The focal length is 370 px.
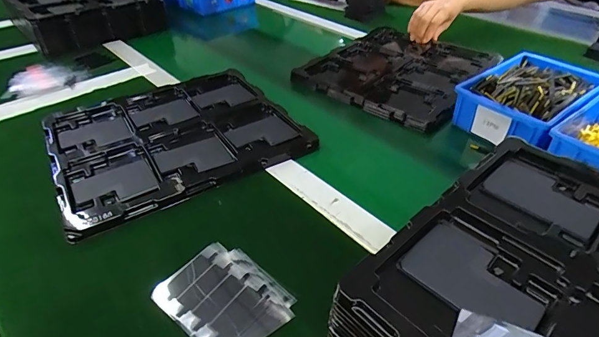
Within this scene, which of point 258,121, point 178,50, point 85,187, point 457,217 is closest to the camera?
point 457,217

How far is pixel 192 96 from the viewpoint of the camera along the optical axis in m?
0.645

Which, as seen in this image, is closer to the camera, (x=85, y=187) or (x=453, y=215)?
(x=453, y=215)

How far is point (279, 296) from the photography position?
13.76 inches

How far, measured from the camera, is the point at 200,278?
0.362 meters

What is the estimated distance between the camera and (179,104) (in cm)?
63.0

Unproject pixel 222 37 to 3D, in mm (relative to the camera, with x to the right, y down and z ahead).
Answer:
(-236, -403, 1148)

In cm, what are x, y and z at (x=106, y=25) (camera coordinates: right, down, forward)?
(-45.9, -34.0, 88.7)

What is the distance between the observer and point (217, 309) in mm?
337

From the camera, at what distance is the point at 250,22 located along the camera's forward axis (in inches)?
45.54

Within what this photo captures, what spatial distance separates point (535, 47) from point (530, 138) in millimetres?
495

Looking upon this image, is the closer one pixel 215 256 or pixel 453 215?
pixel 453 215

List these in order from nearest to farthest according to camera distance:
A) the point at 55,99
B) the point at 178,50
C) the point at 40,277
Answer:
the point at 40,277 → the point at 55,99 → the point at 178,50

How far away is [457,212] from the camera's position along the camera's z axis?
1.051 ft

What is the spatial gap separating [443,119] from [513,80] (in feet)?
0.419

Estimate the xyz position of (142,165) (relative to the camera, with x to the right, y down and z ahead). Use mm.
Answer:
(-211, -4, 503)

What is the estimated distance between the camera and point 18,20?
88.4cm

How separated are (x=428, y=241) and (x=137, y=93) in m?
0.551

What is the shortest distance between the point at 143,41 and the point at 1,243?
0.673 m

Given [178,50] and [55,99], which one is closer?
[55,99]

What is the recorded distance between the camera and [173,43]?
3.396ft

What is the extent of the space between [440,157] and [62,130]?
22.87 inches

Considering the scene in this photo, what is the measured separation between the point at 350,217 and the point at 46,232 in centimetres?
33.5
